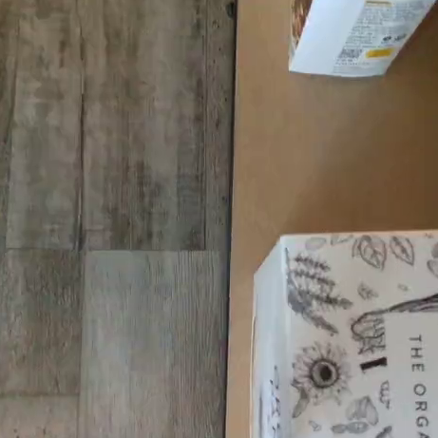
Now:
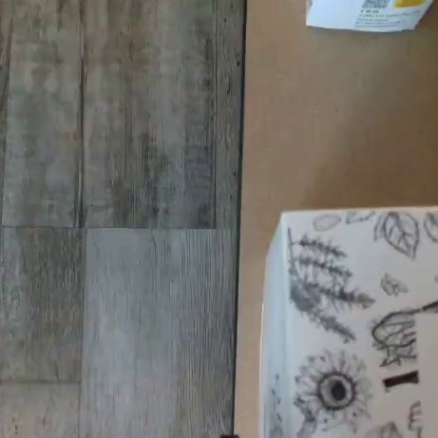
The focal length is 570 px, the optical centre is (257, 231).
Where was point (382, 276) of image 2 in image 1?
[358, 285]
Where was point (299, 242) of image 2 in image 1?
[294, 259]
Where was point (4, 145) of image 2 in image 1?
[8, 174]
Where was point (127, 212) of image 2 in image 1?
[124, 235]
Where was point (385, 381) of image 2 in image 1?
[361, 365]
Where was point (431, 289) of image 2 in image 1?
[396, 294]
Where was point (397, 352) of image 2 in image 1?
[371, 343]
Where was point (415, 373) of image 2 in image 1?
[384, 359]
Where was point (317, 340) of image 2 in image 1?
[309, 334]
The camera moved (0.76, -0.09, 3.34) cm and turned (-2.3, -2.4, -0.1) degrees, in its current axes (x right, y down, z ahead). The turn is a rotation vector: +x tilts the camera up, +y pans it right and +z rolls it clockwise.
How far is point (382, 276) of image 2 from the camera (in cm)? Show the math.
Same point in image 1: (358, 285)
Lens distortion: small
Corrected for the turn = (358, 285) rotated by (2.3, 2.4, 0.1) degrees = (382, 263)
Shift in y = 263 - 276 = -13 px
Pixels from centre = 263 - 231 = 32 px
Depth = (focal length · move down - pixels from centre · move ahead) / shift = (570 · (-0.09) - 32 · 3.34) / (-13) = (-51.3 - 106.88) / (-13) = -158.18 / (-13) = 12.2 cm
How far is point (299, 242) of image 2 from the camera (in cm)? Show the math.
Same point in image 1: (294, 259)
Lens distortion: small
Corrected for the turn = (294, 259) rotated by (2.3, 2.4, 0.1) degrees = (318, 236)
Shift in x = 318 - 299 = 19 px
Pixels from centre = 318 - 257 = 61 px
Depth = (focal length · move right - pixels from centre · move ahead) / shift = (570 · 0.76 - 61 · 3.34) / 19 = (433.2 - 203.74) / 19 = 229.46 / 19 = 12.1 cm
